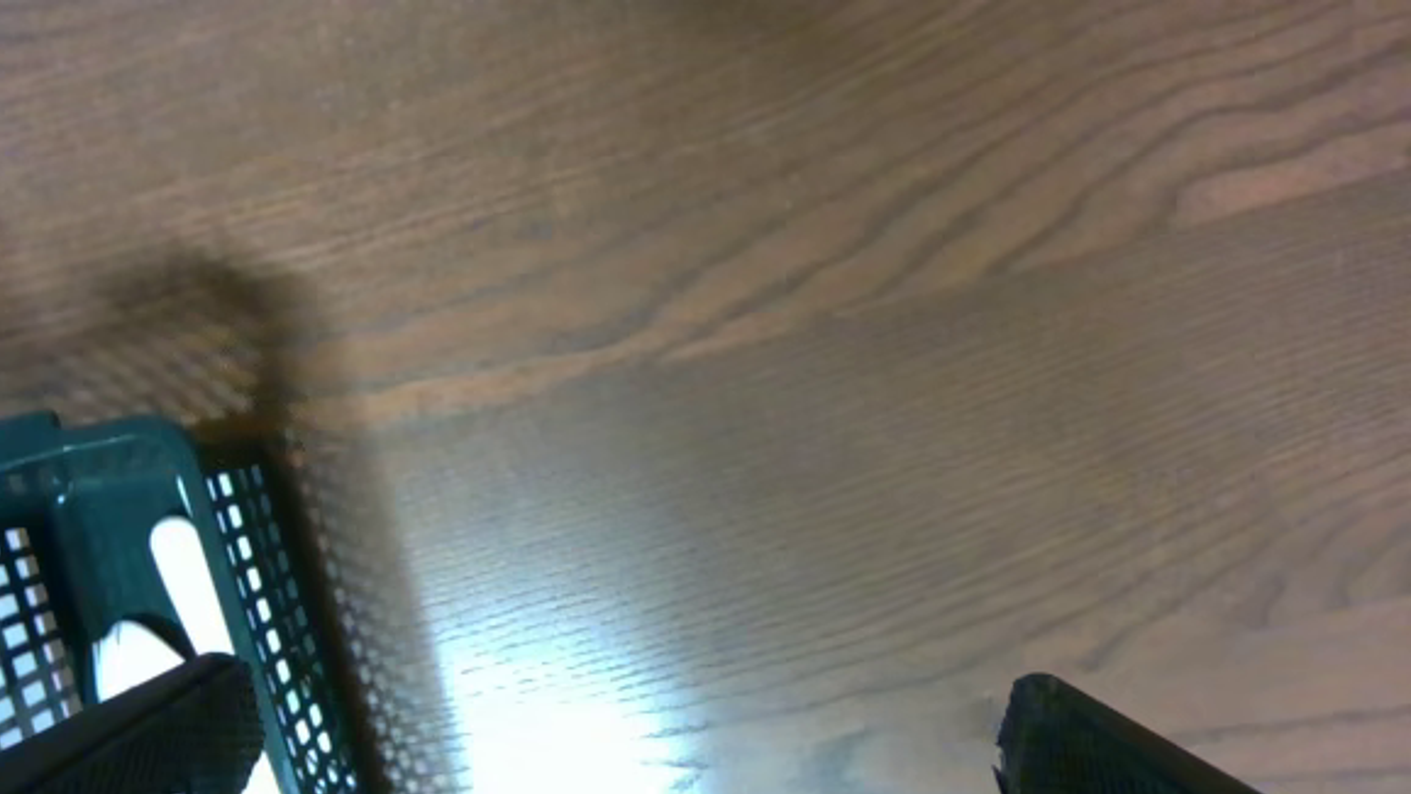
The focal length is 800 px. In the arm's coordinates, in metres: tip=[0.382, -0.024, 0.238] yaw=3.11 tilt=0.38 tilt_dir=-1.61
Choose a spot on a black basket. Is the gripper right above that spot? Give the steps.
Black basket: at (3, 565)
Spot straight below the gripper: (625, 490)
Error right in the picture ≈ -0.250 m
Error up in the picture ≈ -0.028 m
Picture right, in the arm's axes = (cos(yaw), sin(yaw)) = (cos(3.11), sin(3.11)) = (-1.000, 0.032)
Picture up, in the arm's axes = (-sin(yaw), cos(yaw)) = (-0.032, -1.000)
Move = error right × picture right + error up × picture up = -0.250 × (-1.000, 0.032) + (-0.028) × (-0.032, -1.000) = (0.251, 0.020) m
New position = tip + move = (0.382, -0.024) + (0.251, 0.020) = (0.633, -0.004) m
Length of the move = √(0.251² + 0.020²) = 0.252 m
Lined up (within 0.02 m)? 0.252 ≥ 0.02, so no
